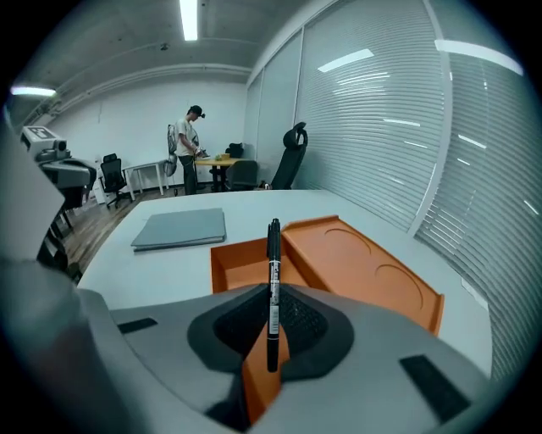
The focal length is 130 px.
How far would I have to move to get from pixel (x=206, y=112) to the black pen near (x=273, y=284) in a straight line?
368.3cm
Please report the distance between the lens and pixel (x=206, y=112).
226.7cm
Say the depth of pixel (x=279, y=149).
131.6cm
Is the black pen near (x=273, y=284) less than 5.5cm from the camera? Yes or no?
No
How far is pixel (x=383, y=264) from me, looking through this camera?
15.4cm
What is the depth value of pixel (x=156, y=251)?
21.3cm
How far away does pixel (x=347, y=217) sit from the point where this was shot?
46.3cm
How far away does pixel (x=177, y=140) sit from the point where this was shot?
146.8cm
